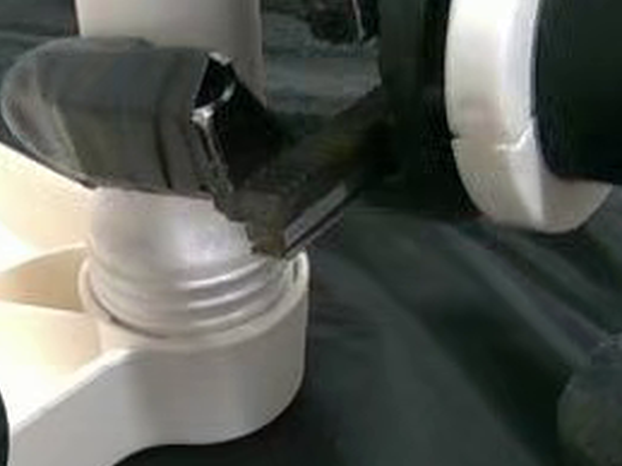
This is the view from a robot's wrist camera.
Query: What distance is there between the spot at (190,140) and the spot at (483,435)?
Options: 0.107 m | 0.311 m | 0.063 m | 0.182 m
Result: 0.107 m
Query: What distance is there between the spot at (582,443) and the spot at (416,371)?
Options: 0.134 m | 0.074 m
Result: 0.134 m
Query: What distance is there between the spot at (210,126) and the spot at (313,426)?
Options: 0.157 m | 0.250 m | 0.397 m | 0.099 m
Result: 0.099 m
